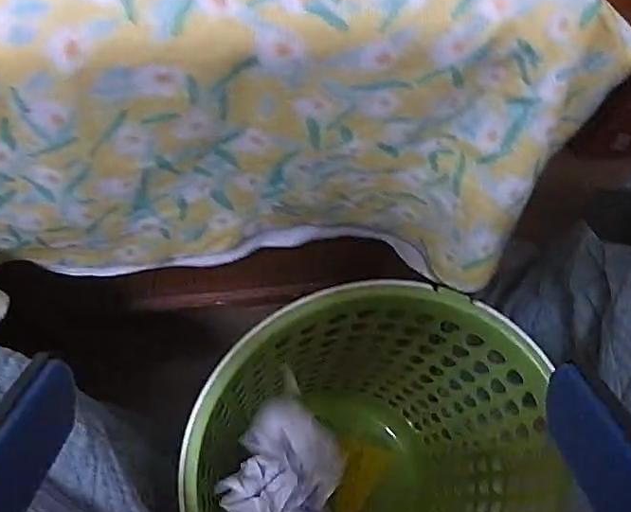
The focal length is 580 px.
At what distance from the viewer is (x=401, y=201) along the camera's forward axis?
0.35 m

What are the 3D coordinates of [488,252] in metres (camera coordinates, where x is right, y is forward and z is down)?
(0.103, 0.336, -0.001)

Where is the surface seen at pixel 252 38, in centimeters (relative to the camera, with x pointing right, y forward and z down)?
(-2.4, 20.6, -8.1)

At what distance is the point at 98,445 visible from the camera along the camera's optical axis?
0.763 ft

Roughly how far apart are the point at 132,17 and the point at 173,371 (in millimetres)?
450

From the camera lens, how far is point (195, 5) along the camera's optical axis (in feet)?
0.64

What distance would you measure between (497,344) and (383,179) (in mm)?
156

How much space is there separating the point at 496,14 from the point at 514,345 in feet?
0.78

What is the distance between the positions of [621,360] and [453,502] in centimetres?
28.8

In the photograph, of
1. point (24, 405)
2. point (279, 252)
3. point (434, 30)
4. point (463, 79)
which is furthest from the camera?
point (279, 252)

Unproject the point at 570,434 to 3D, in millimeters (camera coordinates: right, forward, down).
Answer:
(49, 101, 35)

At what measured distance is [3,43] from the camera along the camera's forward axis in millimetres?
182

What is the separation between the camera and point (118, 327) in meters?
0.58

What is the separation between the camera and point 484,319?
0.39 meters

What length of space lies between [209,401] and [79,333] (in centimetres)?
28.3

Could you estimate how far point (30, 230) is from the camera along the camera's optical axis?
0.949ft

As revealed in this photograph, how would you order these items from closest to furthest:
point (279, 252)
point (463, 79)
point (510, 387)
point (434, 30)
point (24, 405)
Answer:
point (24, 405) → point (434, 30) → point (463, 79) → point (510, 387) → point (279, 252)

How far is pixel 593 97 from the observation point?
278 millimetres

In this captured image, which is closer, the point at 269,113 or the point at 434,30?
the point at 434,30

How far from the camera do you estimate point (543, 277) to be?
0.41 metres

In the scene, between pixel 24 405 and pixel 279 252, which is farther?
pixel 279 252

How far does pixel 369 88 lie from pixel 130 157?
4.44 inches

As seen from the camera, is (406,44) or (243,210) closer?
(406,44)
